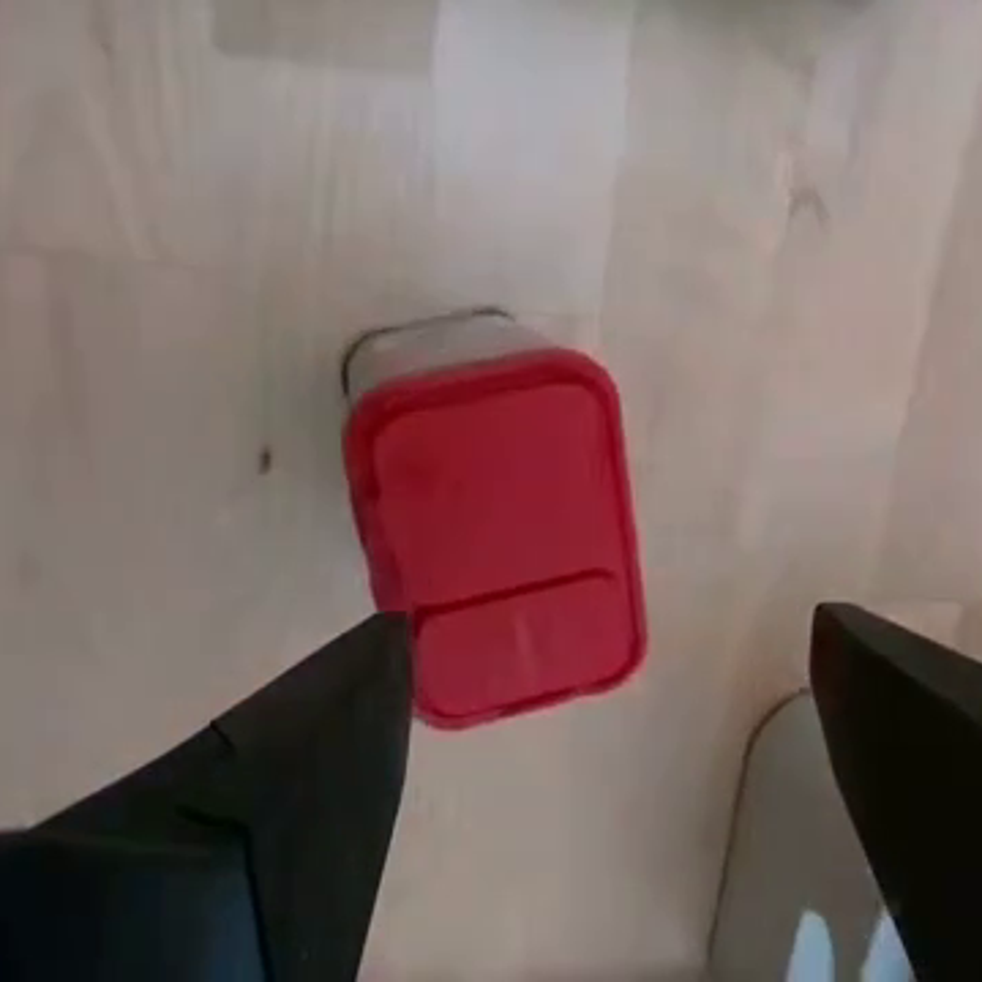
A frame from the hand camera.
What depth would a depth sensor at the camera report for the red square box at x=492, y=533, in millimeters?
150 millimetres
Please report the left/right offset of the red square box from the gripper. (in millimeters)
16 millimetres left
